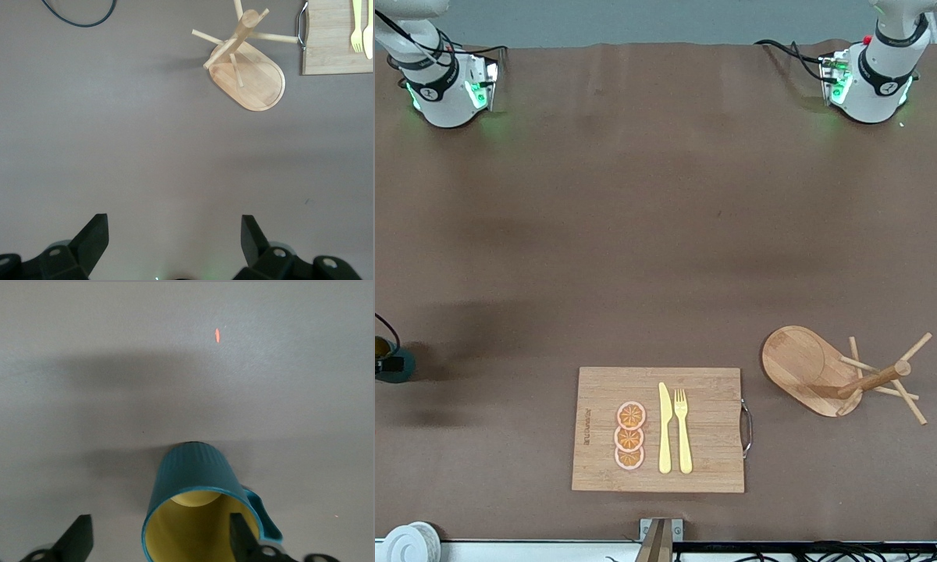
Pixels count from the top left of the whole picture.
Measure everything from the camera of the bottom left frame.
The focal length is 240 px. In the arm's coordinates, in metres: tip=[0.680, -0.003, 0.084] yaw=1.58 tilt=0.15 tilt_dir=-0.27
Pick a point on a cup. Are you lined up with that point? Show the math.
Cup: at (191, 486)
Spot straight below the gripper: (169, 468)
Gap right in the picture ≈ 0.020 m
Gap up in the picture ≈ 0.026 m (measured parallel to the ground, though from here the point appears below the landing spot)
Picture right, in the arm's axes = (cos(yaw), sin(yaw)) = (cos(1.58), sin(1.58)) = (-0.009, 1.000)
Picture up, in the arm's axes = (-sin(yaw), cos(yaw)) = (-1.000, -0.009)
Move = gap right × picture right + gap up × picture up = 0.020 × (-0.009, 1.000) + 0.026 × (-1.000, -0.009) = (-0.026, 0.020) m
New position = tip + move = (0.680, -0.003) + (-0.026, 0.020) = (0.654, 0.017) m
Distance to move = √((-0.026)² + 0.020²) = 0.033 m
Lined up (within 0.02 m)? 0.033 ≥ 0.02, so no
